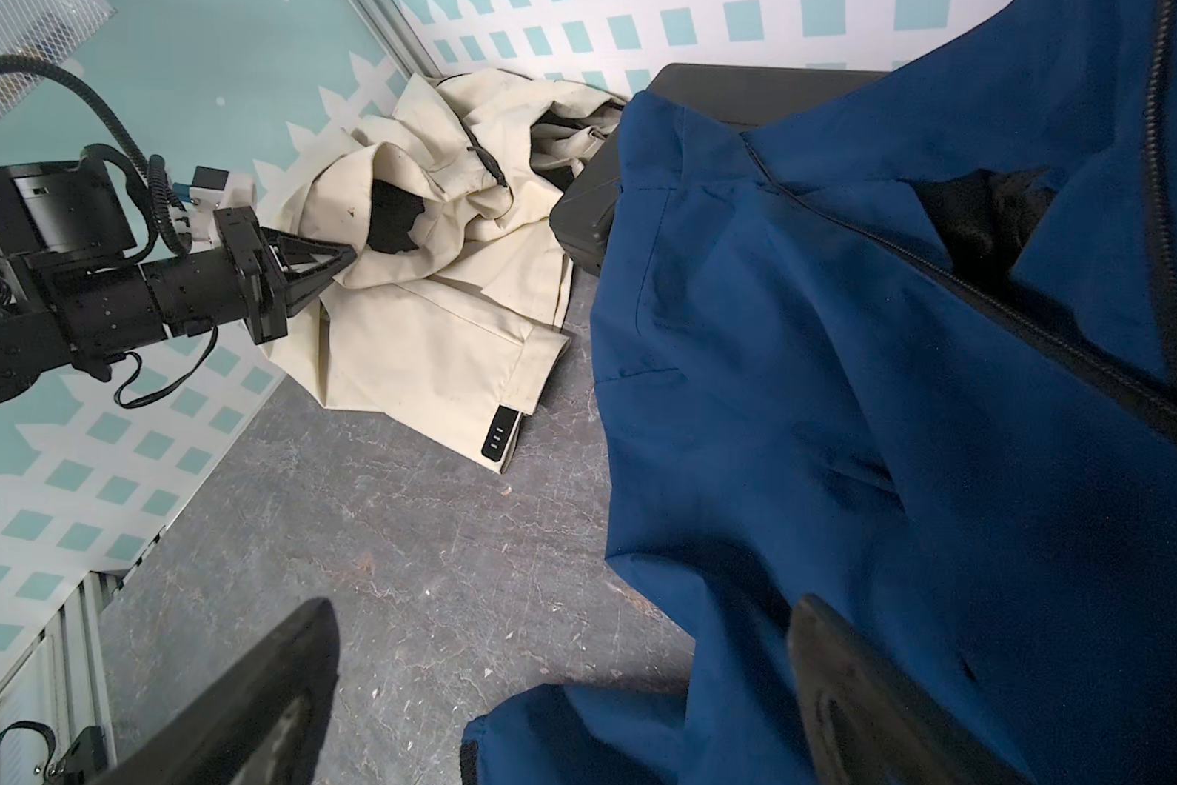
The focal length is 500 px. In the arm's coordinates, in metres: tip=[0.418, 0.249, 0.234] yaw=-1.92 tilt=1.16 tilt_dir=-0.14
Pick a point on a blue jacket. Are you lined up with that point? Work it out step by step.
Blue jacket: pixel (867, 384)
Going straight down, the gripper lands at: (719, 701)
Error right in the picture ≈ 0.077 m
Error up in the picture ≈ 0.083 m
Picture right, in the arm's axes = (cos(yaw), sin(yaw)) = (cos(-1.92), sin(-1.92)) = (-0.342, -0.940)
Picture up, in the arm's axes = (-sin(yaw), cos(yaw)) = (0.940, -0.342)
Move = error right · picture right + error up · picture up = 0.077 · (-0.342, -0.940) + 0.083 · (0.940, -0.342) = (0.052, -0.101) m
Target = tip + move = (0.418, 0.249) + (0.052, -0.101) = (0.470, 0.148) m
Length of the move = √(0.052² + (-0.101)²) = 0.114 m
Lined up (within 0.02 m)? 0.114 ≥ 0.02, so no
